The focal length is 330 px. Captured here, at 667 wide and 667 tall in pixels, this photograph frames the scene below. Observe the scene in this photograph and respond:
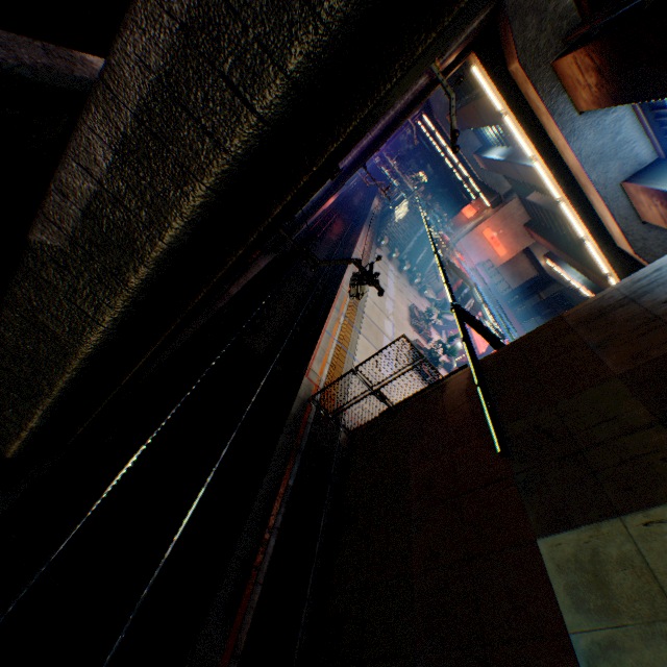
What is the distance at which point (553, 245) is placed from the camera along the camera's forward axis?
1367 inches

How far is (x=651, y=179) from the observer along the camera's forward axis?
40.0 feet

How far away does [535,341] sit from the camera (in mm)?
10539

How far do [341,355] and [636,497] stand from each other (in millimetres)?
13024

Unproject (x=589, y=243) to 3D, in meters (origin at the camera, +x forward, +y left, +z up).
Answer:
(16.58, -12.72, 4.48)

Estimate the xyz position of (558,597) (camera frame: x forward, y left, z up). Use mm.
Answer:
(5773, -3888, -4574)

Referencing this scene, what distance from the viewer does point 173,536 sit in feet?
27.7

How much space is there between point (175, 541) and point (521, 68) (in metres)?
18.8

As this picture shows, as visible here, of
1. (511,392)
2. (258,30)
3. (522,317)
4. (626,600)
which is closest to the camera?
(258,30)

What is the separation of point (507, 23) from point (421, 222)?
3629 cm

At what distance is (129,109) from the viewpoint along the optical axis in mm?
2914

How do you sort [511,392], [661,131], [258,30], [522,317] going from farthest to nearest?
[522,317] > [661,131] > [511,392] > [258,30]

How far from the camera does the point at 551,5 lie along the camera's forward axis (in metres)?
11.4

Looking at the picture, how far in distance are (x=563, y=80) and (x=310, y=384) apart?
15.0 m

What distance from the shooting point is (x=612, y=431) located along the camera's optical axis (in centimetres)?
704

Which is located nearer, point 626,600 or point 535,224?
point 626,600

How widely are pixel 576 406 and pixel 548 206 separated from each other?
33.8m

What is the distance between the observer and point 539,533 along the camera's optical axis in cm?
668

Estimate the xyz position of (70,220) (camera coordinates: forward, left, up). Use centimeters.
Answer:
(354, 279, 120)

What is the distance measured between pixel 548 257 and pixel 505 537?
46317mm

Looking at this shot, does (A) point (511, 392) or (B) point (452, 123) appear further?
(A) point (511, 392)

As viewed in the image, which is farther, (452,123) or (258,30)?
(452,123)

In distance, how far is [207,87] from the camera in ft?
8.96
